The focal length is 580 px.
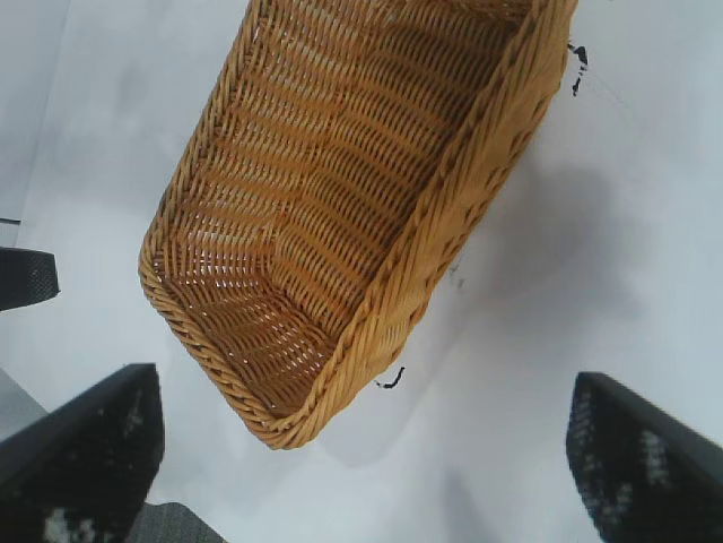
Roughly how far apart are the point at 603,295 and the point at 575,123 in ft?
0.302

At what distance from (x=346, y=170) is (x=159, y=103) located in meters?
0.230

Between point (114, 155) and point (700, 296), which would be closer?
point (700, 296)

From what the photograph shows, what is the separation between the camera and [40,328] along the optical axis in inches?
24.04

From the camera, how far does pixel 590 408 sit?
4.46 inches

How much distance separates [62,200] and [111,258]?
0.109 meters

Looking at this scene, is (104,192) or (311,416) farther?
(104,192)

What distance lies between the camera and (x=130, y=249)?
0.537 m

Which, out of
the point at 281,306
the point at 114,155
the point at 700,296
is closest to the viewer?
the point at 700,296

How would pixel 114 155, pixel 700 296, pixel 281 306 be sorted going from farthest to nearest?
1. pixel 114 155
2. pixel 281 306
3. pixel 700 296

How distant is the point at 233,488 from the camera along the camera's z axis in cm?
44.0

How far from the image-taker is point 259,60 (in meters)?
0.351

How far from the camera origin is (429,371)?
0.351 meters

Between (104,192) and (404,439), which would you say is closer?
(404,439)

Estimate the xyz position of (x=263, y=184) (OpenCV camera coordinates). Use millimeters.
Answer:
(-66, -45, 389)

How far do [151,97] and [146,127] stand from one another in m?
0.027

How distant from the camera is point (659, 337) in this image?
0.281 m

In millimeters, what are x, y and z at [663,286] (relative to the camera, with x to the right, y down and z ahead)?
(143, 17, 282)

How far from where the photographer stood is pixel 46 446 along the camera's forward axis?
0.086 meters

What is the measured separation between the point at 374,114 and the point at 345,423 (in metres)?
0.203

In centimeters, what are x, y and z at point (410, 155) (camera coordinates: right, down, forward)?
(2.9, -6.0, 36.7)

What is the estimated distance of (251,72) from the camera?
1.148 ft
